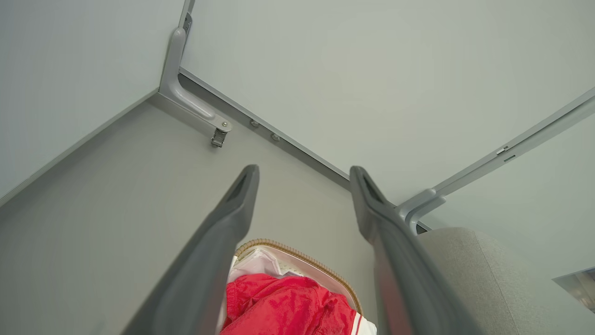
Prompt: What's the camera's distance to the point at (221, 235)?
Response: roughly 7.1 centimeters

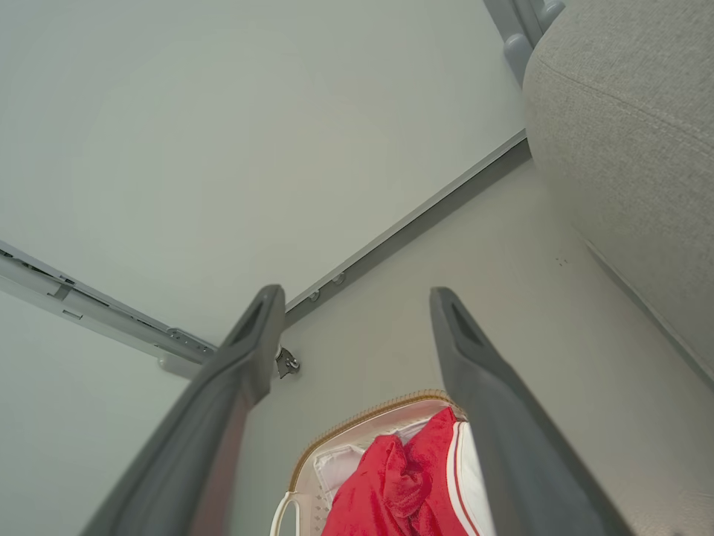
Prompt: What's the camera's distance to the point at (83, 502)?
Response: roughly 56.7 centimeters

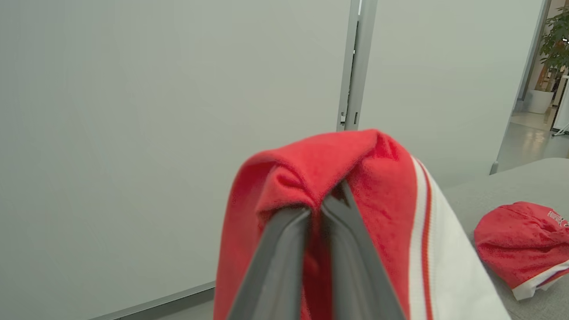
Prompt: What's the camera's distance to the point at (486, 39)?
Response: roughly 93.7 centimeters

